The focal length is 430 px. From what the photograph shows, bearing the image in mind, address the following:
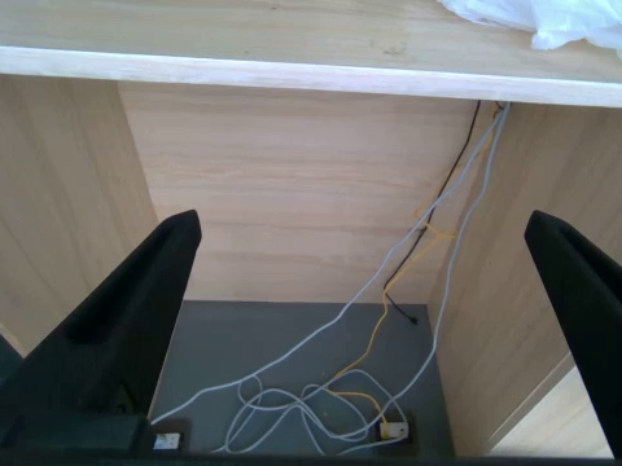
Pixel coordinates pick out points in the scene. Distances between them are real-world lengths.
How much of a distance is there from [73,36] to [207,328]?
1.028m

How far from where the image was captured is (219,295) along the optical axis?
4.271ft

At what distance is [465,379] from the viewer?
0.995 m

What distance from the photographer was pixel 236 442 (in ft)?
3.472

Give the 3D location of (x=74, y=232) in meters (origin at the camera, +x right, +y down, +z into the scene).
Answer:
(-0.371, 0.000, 0.716)

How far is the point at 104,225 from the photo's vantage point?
812mm

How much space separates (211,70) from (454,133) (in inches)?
27.87

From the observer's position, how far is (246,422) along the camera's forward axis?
1084 millimetres

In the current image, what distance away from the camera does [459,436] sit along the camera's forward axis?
3.347 feet

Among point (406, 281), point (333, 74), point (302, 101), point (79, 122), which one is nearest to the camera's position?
point (333, 74)

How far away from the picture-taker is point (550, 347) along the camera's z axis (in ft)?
2.206

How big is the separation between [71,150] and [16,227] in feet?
0.571

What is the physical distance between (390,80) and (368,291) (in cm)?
101.8

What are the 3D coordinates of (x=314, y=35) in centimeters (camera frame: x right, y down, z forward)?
(0.3, -14.6, 32.9)

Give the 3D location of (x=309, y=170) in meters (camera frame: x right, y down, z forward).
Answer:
(-0.002, -0.136, 0.972)

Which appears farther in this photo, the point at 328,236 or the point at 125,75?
the point at 328,236

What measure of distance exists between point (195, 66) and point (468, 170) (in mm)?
766

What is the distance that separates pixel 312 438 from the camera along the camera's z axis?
1061mm

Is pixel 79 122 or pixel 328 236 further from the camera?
pixel 328 236

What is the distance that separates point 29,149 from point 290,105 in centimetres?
44.4

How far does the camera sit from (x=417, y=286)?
124.1 centimetres

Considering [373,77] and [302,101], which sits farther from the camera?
[302,101]

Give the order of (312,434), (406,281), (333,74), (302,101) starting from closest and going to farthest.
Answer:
(333,74)
(302,101)
(312,434)
(406,281)
